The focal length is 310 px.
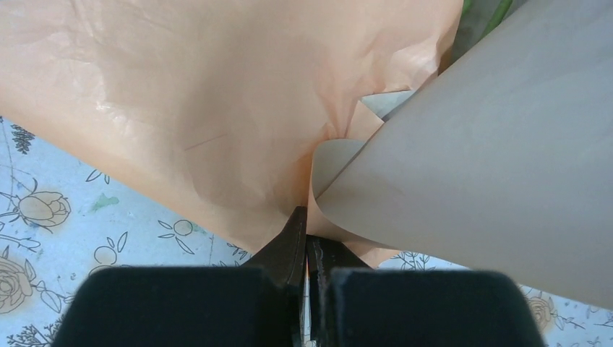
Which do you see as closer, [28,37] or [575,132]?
[28,37]

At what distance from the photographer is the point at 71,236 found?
0.138 metres

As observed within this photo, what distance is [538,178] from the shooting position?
139 mm

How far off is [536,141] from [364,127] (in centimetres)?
7.7

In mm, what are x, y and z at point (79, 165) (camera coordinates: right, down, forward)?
(-100, -5, 135)

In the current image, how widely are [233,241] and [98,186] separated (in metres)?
0.064

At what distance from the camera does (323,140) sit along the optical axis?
0.142 m

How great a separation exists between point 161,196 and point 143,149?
22mm

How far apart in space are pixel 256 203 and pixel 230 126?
1.44 inches

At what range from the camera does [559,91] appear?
0.136m

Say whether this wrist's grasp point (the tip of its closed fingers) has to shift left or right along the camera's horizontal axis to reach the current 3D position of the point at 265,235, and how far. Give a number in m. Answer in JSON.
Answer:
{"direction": "left", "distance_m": 0.020}

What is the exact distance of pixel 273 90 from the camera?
13.4cm

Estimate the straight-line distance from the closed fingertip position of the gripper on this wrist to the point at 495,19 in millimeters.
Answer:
138

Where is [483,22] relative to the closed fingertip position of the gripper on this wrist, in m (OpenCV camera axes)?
(0.092, -0.099, 0.012)

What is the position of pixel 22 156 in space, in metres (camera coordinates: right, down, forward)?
(-0.121, -0.009, 0.130)

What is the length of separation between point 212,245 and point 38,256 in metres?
0.074

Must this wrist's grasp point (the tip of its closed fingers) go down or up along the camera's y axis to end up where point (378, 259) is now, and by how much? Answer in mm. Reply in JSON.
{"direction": "down", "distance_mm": 26}

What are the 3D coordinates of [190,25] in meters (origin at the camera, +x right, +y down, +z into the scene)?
(-0.047, -0.059, 0.122)

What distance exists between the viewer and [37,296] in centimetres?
13.9

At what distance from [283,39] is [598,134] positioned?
145mm

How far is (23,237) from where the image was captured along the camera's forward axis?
13.4cm

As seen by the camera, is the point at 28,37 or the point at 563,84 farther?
the point at 563,84

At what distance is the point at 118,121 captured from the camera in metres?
0.122

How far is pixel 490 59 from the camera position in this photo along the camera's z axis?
0.430 feet
